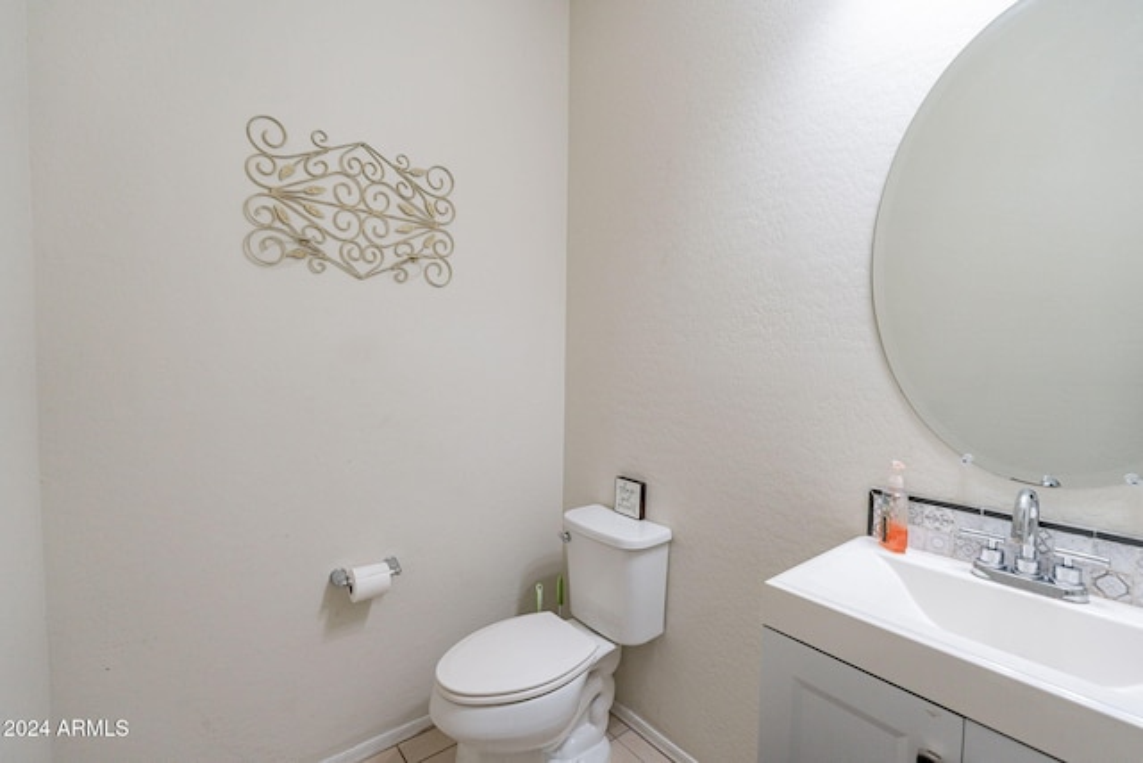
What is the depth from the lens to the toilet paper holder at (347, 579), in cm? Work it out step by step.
Edges: (329, 581), (400, 565)
Physical span across the view ≈ 22.8 cm
Apparent span = √((400 − 329)² + (581 − 565)²) = 73 px
Focal length ≈ 470 px
Distance from the camera = focal length × physical span ÷ apparent span = 470 × 22.8 ÷ 73 = 146.8 cm
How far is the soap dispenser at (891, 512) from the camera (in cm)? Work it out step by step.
Edges: (894, 460), (894, 553)
Physical span across the view ≈ 20.0 cm
Apparent span = 553 − 460 = 93 px
Distance from the camera = focal length × physical span ÷ apparent span = 470 × 20.0 ÷ 93 = 101.1 cm
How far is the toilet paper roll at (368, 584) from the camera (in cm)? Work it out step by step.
Edges: (349, 576), (393, 576)
Physical span across the view ≈ 13.7 cm
Apparent span = 393 − 349 = 44 px
Distance from the camera = focal length × physical span ÷ apparent span = 470 × 13.7 ÷ 44 = 146.3 cm
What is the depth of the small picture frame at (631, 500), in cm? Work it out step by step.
Edges: (629, 477), (630, 518)
Physical span across the view ≈ 14.4 cm
Apparent span = √((630 − 629)² + (518 − 477)²) = 41 px
Distance from the camera = focal length × physical span ÷ apparent span = 470 × 14.4 ÷ 41 = 165.1 cm
